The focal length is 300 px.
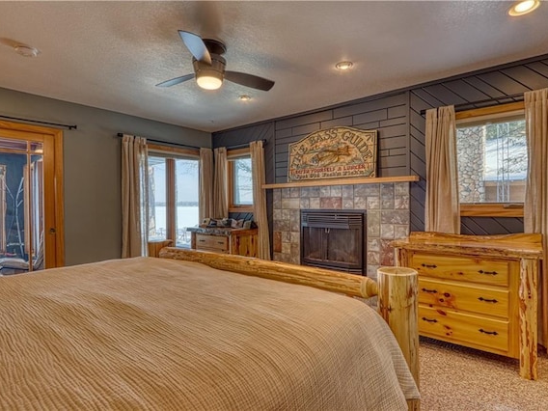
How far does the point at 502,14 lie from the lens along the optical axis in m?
1.97

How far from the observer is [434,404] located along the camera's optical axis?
184 cm

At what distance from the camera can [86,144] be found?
149 inches

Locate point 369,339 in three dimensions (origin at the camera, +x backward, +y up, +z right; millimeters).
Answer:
(-1118, -492, 354)

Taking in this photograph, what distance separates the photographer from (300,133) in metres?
4.18

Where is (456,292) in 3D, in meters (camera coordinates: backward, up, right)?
(-2.39, -0.69, 1.44)

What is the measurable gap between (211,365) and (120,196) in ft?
12.6

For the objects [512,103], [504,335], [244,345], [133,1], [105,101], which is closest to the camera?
[244,345]

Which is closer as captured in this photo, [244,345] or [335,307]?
[244,345]

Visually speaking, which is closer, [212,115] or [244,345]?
[244,345]

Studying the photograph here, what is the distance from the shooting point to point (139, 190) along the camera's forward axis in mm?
4159

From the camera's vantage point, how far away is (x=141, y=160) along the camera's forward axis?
4.21m

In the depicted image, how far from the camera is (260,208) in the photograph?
444 cm

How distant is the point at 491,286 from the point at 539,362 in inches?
28.6

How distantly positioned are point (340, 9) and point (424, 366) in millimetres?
2575

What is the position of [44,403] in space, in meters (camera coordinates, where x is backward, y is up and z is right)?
(-0.63, -0.41, -0.47)

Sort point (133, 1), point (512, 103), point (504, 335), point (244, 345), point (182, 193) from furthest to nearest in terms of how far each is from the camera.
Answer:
point (182, 193) > point (512, 103) > point (504, 335) > point (133, 1) > point (244, 345)

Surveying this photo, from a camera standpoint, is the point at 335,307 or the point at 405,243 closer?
the point at 335,307

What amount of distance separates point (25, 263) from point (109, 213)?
1008 mm

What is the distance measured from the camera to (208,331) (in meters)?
0.97

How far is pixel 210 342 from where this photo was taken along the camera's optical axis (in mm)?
888

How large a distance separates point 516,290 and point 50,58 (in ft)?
13.2

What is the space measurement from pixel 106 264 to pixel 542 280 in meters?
3.35
